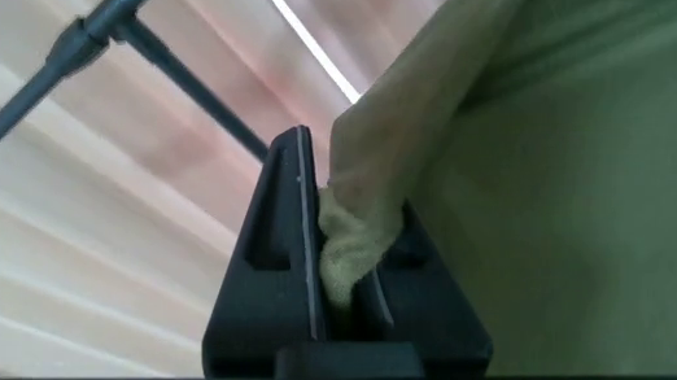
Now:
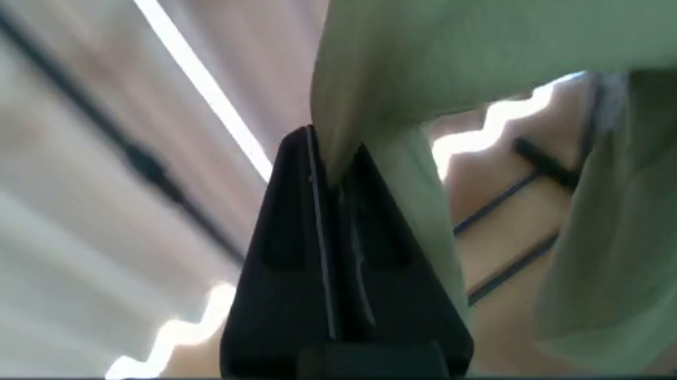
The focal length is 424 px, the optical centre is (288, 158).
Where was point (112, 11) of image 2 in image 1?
[272, 45]
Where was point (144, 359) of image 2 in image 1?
hidden
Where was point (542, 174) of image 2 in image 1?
out of view
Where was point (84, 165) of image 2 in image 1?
[249, 178]
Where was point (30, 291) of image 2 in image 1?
[207, 279]
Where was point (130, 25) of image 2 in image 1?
[287, 55]
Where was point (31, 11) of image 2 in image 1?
[208, 52]
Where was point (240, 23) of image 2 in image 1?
[389, 42]
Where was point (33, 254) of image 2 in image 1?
[209, 250]
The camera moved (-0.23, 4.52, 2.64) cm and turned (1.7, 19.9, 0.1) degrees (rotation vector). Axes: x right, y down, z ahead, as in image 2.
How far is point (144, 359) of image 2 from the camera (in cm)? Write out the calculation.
In image 1: hidden, so can't triangulate
Depth ≈ 103.8 cm
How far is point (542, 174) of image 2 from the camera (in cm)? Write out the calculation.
In image 1: out of view, so can't triangulate
Depth ≈ 110.3 cm
